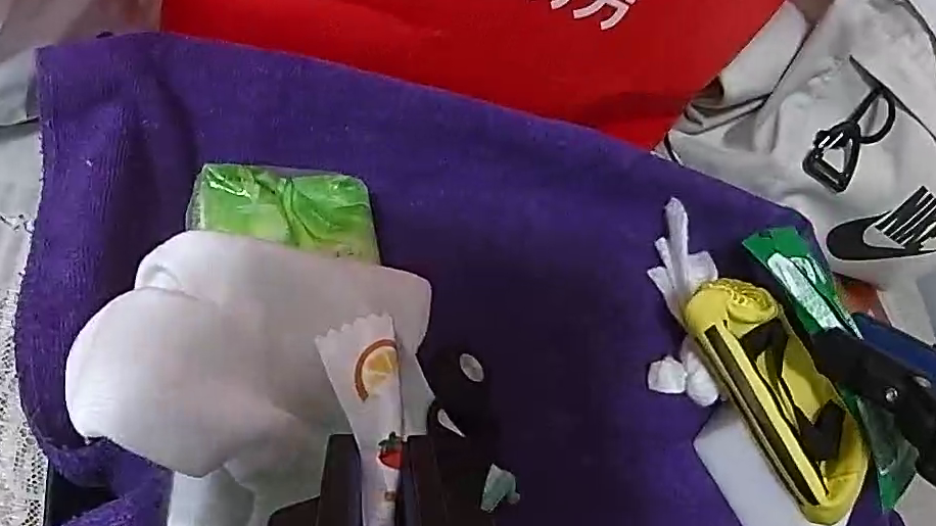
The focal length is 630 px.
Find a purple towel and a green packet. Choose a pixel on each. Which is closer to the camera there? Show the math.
Purple towel: at (530, 224), depth ≈ 24.5 cm
Green packet: at (310, 209), depth ≈ 18.5 cm
Depths: 18.5 < 24.5
Closer: green packet
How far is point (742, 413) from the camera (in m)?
0.202
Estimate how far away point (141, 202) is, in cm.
16.7
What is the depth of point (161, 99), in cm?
17.8
